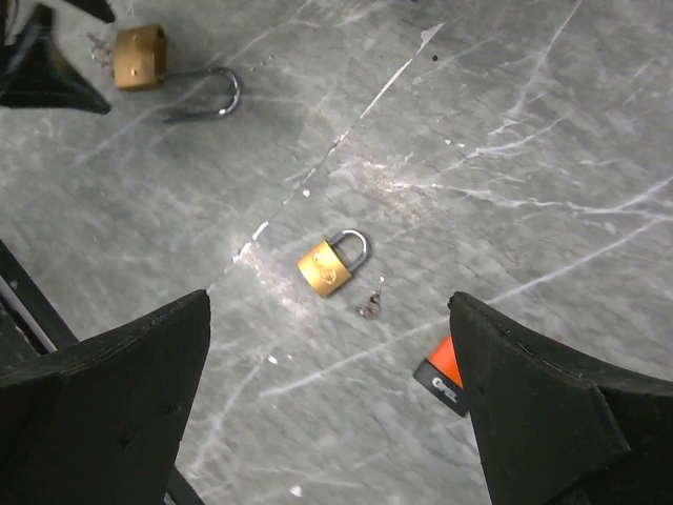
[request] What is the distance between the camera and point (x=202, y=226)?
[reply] Depth: 14.5in.
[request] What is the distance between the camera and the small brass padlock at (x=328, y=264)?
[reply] Depth: 12.9in.
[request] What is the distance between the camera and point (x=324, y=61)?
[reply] Depth: 13.9in.
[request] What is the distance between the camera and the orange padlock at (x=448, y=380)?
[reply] Depth: 11.4in.
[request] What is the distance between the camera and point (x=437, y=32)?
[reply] Depth: 13.0in.
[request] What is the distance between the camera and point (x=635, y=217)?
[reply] Depth: 11.4in.
